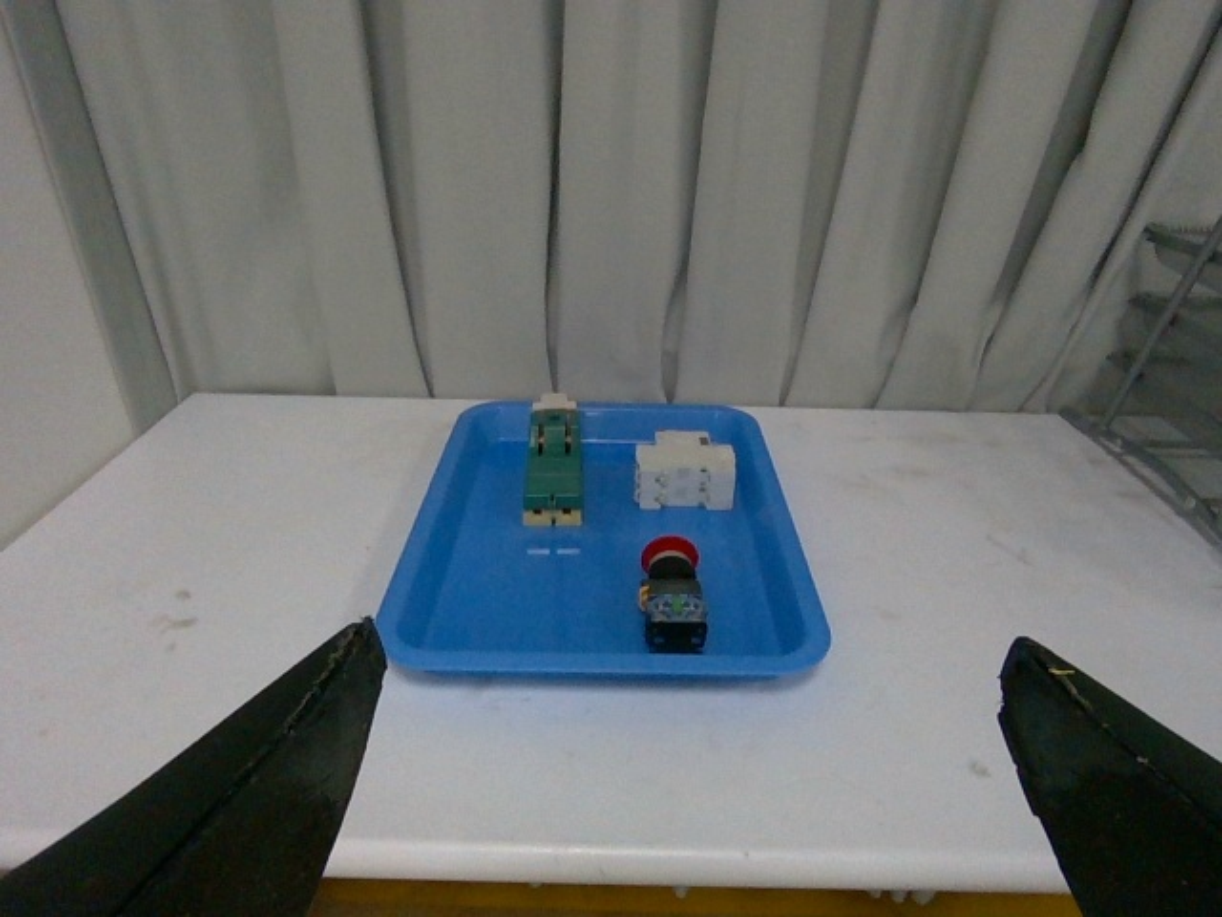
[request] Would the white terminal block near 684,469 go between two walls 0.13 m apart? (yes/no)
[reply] yes
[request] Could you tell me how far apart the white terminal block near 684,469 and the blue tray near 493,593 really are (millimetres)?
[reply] Close to 173 mm.
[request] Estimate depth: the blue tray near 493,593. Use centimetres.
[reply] Roughly 50.7 cm from the viewpoint.
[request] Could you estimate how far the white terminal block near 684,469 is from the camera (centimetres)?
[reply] Depth: 57.9 cm.
